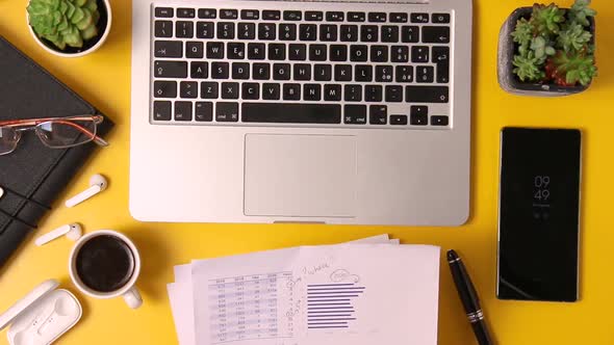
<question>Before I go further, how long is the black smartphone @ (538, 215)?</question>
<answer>It comes to about 15.7 cm.</answer>
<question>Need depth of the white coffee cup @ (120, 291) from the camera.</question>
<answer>About 79.6 cm.</answer>
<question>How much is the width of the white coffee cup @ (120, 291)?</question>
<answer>That'd be about 6.3 cm.</answer>
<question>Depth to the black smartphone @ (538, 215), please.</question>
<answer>About 82.0 cm from the camera.</answer>
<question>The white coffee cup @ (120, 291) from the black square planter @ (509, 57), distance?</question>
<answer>Looks like 40.8 cm.</answer>
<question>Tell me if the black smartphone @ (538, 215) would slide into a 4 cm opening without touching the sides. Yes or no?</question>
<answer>No</answer>
